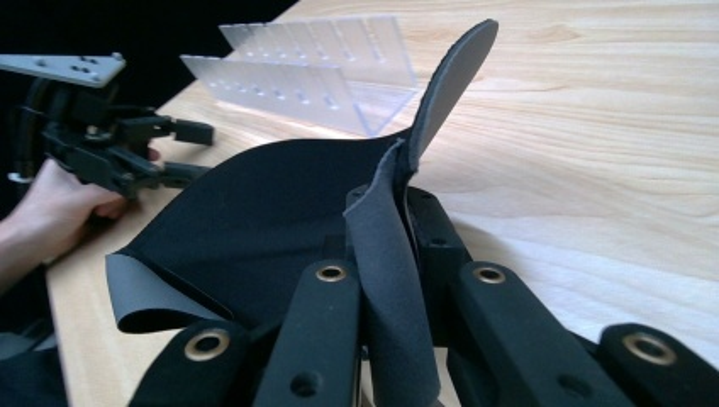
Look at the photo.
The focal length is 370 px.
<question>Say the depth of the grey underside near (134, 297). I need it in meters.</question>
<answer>About 0.151 meters</answer>
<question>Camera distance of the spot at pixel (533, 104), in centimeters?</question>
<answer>About 25.2 centimeters</answer>
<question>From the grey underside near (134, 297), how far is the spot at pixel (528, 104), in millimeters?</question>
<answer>About 257 millimeters</answer>
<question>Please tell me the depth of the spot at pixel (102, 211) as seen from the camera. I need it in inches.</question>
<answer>About 14.5 inches</answer>
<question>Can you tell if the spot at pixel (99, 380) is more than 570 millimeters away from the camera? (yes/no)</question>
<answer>No</answer>
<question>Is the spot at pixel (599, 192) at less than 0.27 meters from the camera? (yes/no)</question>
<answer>Yes</answer>
